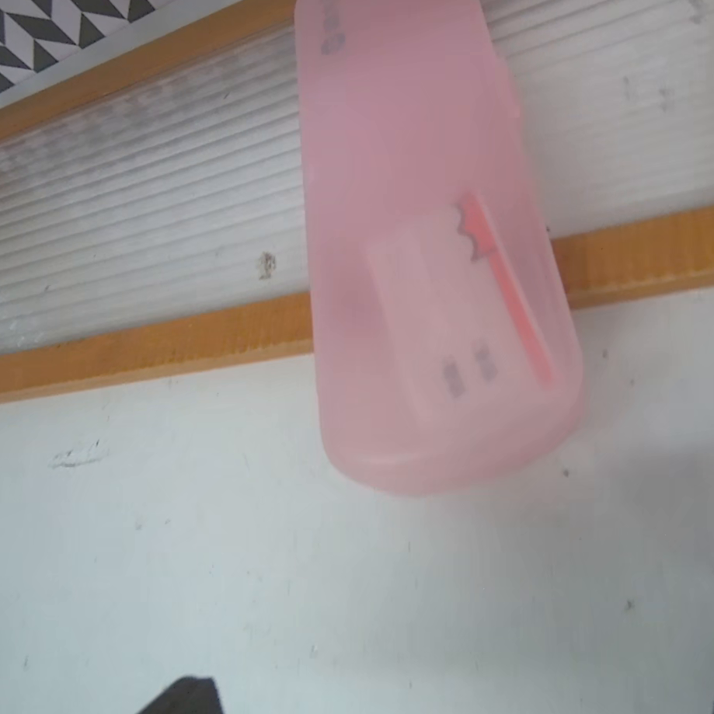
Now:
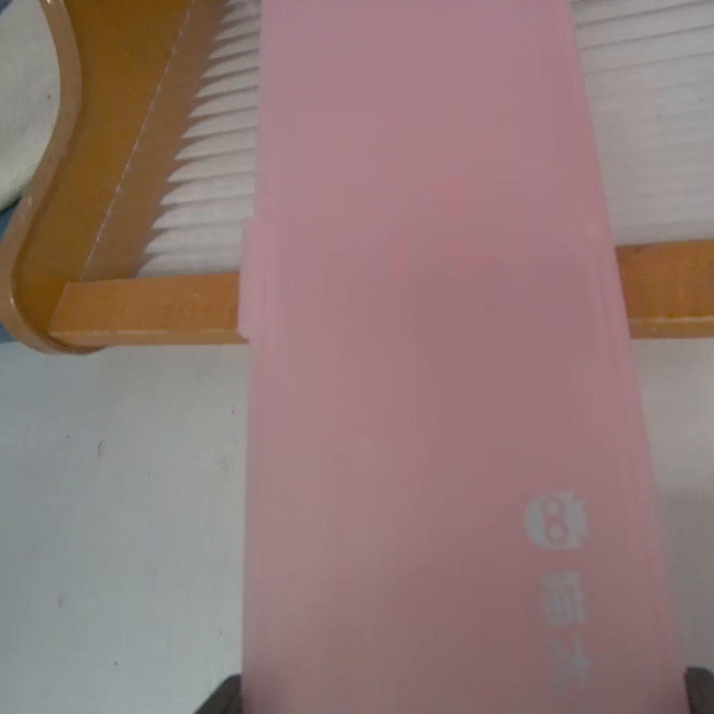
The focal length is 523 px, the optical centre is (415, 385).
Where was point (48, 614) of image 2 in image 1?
out of view
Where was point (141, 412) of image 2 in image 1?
out of view
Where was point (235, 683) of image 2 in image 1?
on the gripper
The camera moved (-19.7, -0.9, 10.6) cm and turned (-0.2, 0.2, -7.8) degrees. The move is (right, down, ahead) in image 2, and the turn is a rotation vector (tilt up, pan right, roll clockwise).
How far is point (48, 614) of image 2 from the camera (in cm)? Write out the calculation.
Same point in image 1: out of view, so can't triangulate
Estimated depth: about 16.6 cm
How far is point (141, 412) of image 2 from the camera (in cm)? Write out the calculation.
Same point in image 1: out of view, so can't triangulate
Estimated depth: about 18.1 cm
